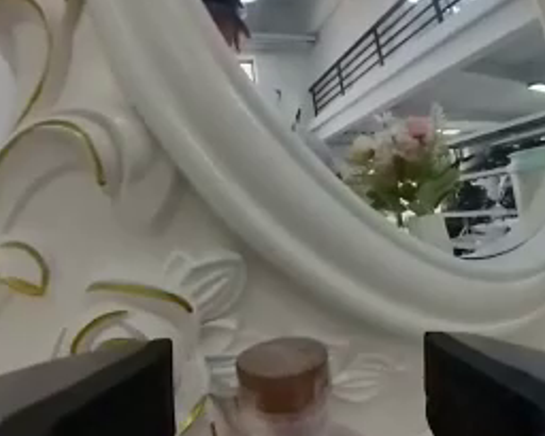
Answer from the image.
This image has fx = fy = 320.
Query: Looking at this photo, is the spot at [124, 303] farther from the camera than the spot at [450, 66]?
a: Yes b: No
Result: b: No
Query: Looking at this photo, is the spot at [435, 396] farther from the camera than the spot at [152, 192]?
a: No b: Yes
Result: a: No
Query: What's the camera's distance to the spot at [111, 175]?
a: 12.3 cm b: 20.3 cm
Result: a: 12.3 cm
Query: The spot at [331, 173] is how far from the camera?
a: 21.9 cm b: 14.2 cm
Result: b: 14.2 cm
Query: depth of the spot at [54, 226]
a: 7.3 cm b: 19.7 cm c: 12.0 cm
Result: c: 12.0 cm
